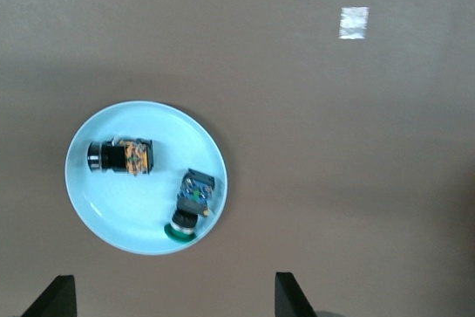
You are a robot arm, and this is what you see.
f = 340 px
- Panning which way, right or left, would carry the saucer at pixel (x=136, y=222) out of view before it ever reaches the centre?
(A) left
(B) right
- (B)
- Which edge of the image, right or left, is the switch at pixel (x=124, y=157) closer to than the gripper is?
(A) right
(B) left
- (B)
